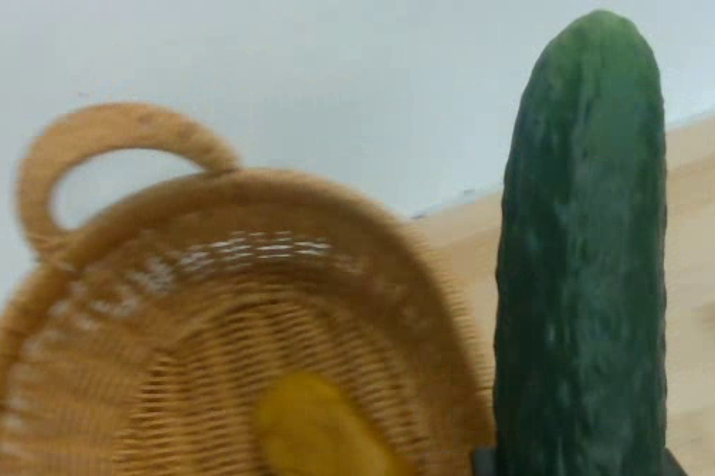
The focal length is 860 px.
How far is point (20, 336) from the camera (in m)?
0.426
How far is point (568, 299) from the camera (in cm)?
14.7
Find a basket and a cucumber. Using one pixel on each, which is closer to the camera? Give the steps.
Basket: at (134, 468), depth ~ 44.7 cm
Cucumber: at (583, 312), depth ~ 14.6 cm
Depths: 14.6 < 44.7
Closer: cucumber
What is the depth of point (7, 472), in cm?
42.8
